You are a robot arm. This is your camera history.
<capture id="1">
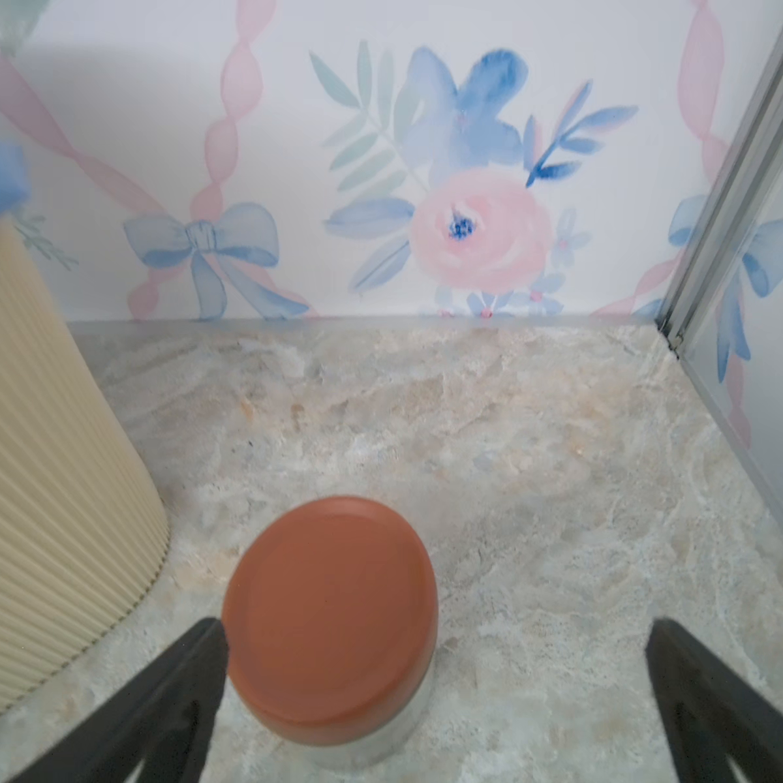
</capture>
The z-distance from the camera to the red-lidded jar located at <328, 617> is 16.4 cm.
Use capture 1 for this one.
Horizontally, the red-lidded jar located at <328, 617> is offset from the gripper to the left.
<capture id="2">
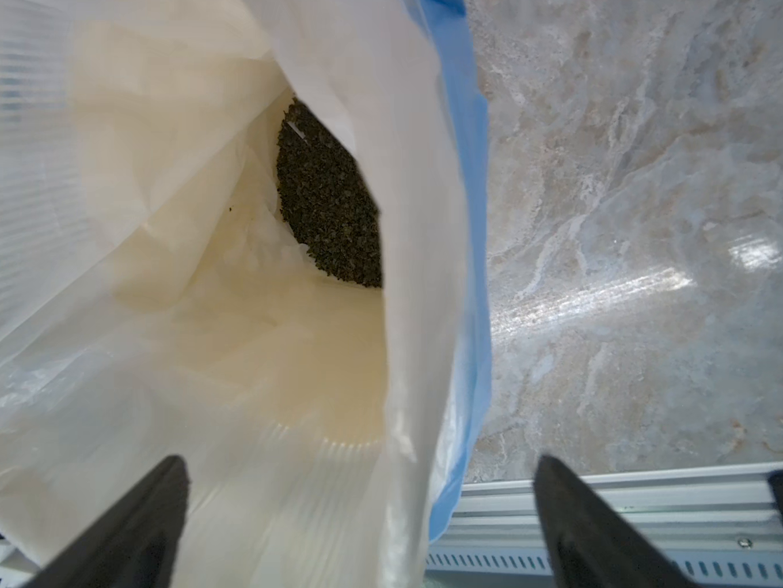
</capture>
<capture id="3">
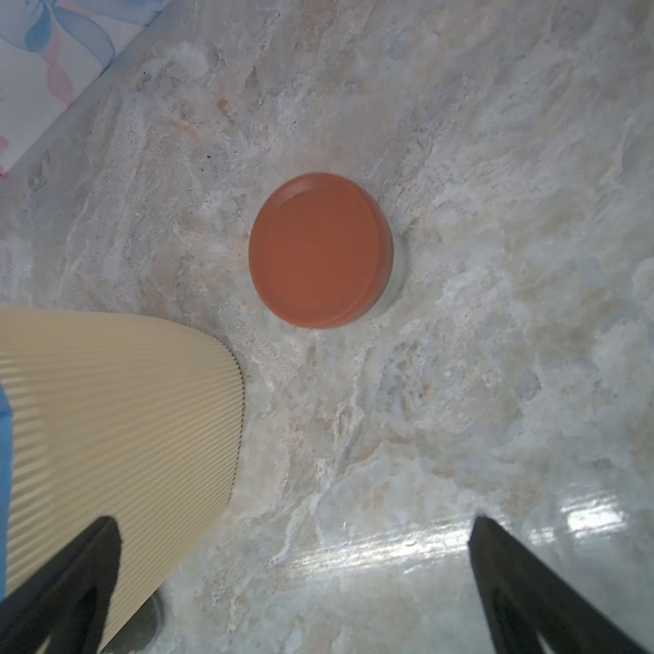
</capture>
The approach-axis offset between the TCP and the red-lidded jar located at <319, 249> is 14.2 cm.
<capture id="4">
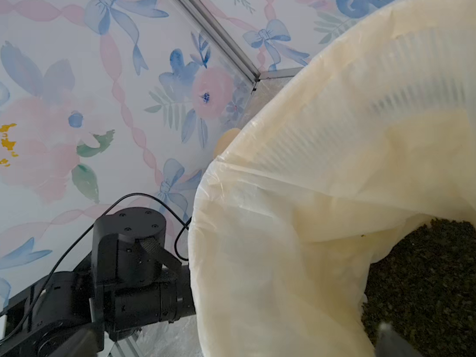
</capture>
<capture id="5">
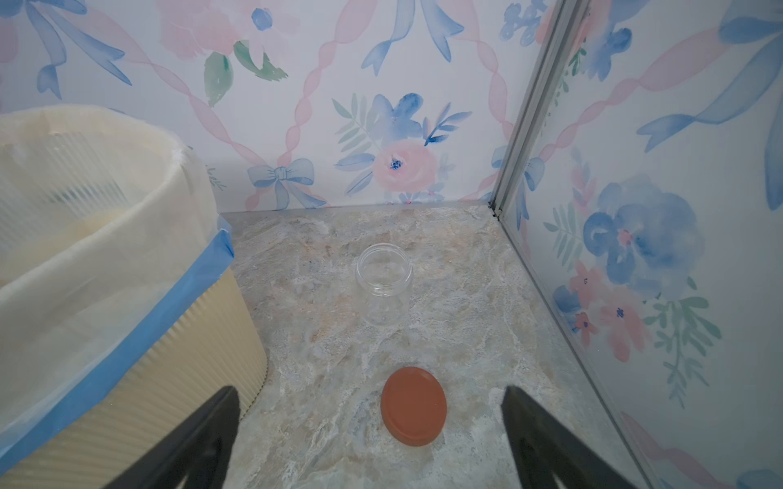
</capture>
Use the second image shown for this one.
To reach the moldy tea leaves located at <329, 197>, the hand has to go left.
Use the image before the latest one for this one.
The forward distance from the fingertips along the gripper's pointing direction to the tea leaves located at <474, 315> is 15.0 cm.
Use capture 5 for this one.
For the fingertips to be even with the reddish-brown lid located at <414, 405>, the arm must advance 16.2 cm.
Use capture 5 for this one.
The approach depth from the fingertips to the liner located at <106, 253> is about 6.2 cm.
